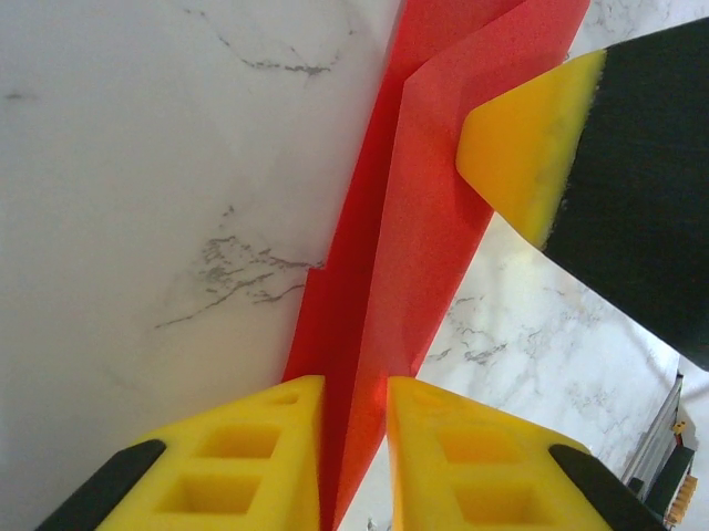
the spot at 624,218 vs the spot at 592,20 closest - The spot at 624,218
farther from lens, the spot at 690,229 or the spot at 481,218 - The spot at 481,218
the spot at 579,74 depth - 7.3 cm
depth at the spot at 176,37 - 6.4 cm
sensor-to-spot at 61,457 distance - 6.2 cm
